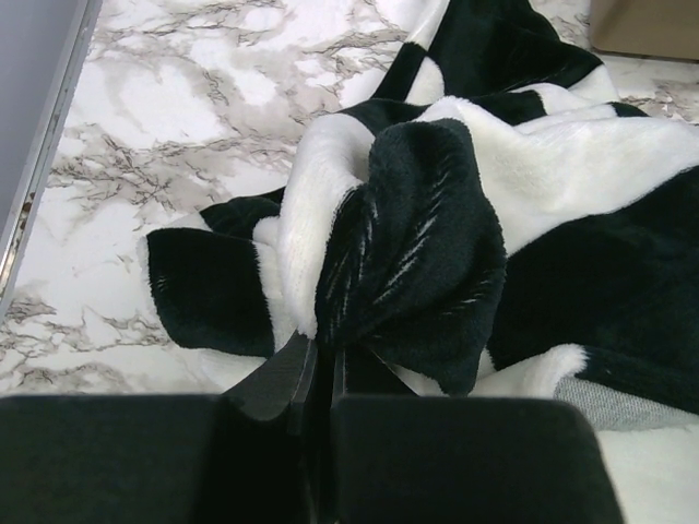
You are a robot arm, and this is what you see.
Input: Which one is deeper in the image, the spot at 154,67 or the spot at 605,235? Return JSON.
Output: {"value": "spot at 154,67"}
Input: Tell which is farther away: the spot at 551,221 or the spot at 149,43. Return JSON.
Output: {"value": "spot at 149,43"}
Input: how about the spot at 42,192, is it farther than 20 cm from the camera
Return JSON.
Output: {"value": true}
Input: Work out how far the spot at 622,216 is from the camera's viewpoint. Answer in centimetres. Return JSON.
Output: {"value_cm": 18.1}
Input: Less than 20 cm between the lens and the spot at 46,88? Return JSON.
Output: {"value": false}
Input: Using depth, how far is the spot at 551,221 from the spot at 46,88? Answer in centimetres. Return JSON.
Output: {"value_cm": 46.5}
